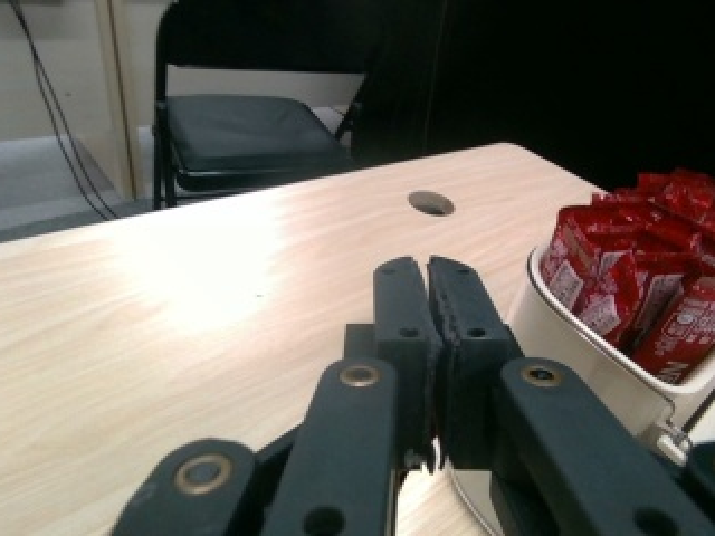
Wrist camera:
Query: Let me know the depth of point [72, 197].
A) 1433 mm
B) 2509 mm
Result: A
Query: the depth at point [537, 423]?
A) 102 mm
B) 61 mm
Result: B
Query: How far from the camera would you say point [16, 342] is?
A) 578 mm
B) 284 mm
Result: B
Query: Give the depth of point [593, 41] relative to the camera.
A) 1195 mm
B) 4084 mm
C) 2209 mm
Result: A
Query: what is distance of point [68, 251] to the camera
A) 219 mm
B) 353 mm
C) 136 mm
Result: B
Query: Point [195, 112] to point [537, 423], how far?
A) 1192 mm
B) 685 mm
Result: A
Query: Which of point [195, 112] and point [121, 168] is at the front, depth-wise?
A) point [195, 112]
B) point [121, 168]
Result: A
